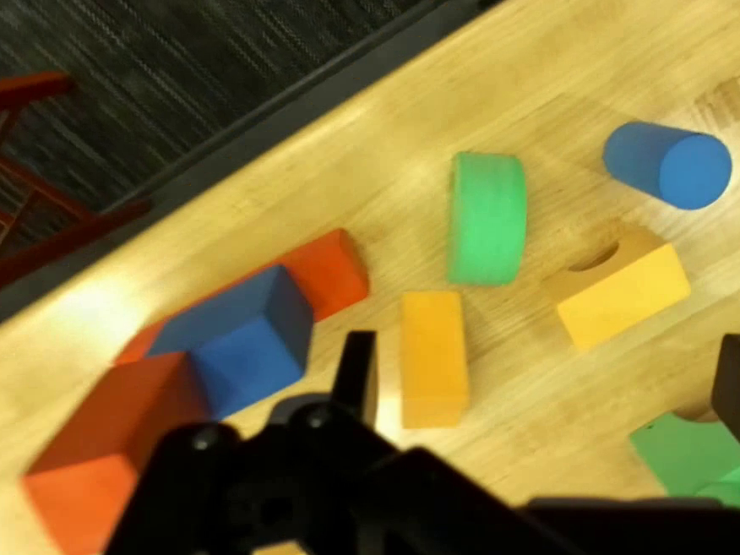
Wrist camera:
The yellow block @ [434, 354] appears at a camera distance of 37.1 cm.
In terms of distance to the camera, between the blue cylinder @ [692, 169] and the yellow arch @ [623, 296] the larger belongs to the yellow arch.
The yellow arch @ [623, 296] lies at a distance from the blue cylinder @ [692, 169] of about 9.3 cm.
